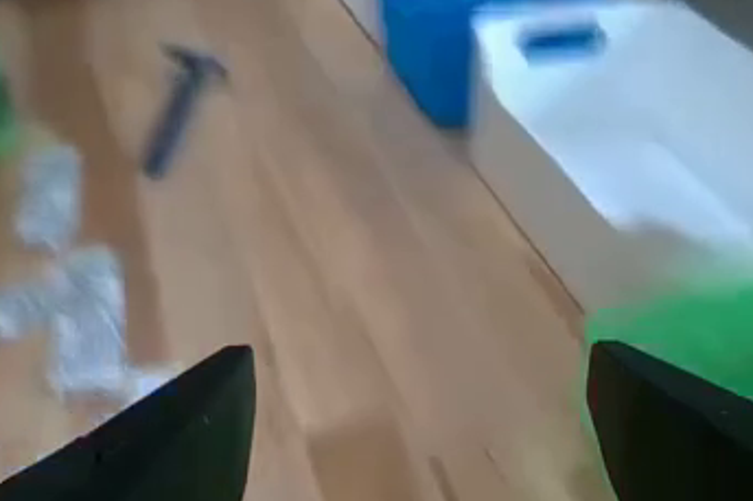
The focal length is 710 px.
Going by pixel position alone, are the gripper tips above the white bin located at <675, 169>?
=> No.
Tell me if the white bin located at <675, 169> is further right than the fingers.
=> yes
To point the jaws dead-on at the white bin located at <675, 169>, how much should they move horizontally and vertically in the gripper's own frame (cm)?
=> It's 17.6 centimetres right and 5.1 centimetres down in the gripper's frame.
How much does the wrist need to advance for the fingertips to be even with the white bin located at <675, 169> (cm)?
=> 32.3 centimetres along the approach axis.
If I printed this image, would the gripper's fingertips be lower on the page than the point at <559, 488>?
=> No.
